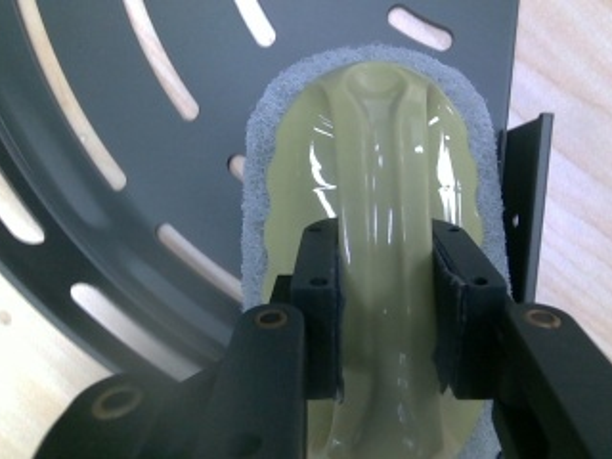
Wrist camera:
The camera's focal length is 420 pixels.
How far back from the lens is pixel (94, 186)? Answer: 17.3 cm
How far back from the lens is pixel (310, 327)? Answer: 7.7 cm
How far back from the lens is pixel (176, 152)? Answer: 16.7 cm
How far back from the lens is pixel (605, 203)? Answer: 14.6 cm
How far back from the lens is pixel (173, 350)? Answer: 17.7 cm
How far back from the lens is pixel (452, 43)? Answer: 14.7 cm
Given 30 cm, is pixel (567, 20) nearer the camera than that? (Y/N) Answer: Y
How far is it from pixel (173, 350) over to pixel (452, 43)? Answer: 16.3 cm
